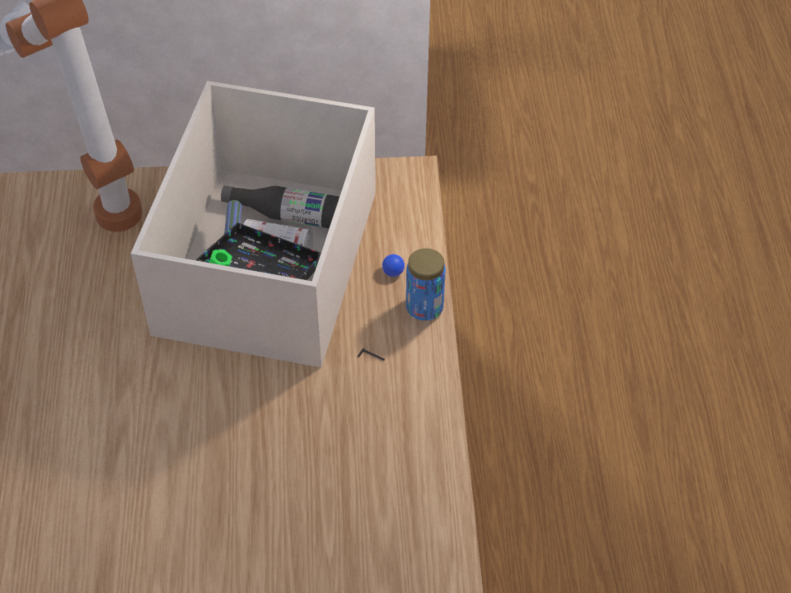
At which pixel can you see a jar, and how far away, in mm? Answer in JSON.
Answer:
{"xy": [425, 284], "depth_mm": 2202}

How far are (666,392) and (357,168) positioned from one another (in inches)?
52.55

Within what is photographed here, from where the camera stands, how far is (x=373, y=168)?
7.862 ft

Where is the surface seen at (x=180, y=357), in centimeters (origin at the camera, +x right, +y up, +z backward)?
(-36.0, -10.2, -224.0)

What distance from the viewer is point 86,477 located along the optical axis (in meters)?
2.099

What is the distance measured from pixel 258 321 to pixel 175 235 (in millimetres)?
241

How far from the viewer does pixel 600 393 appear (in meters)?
3.252

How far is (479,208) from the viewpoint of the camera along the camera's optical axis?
3.615 meters

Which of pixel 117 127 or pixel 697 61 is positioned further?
pixel 697 61

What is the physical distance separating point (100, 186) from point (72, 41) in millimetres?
282

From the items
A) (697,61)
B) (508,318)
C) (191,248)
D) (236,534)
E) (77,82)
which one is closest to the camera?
(236,534)

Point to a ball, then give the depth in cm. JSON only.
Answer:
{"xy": [393, 265], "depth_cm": 231.7}

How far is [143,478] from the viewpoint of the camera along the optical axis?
2.098 m

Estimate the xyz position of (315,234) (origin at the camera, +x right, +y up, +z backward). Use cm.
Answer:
(-14.5, 11.2, -240.2)

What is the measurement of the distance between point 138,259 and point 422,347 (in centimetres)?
49.7

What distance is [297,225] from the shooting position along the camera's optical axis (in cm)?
241.5

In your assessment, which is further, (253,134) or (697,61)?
(697,61)

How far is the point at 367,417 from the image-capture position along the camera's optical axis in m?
2.168

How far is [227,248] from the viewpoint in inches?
89.22
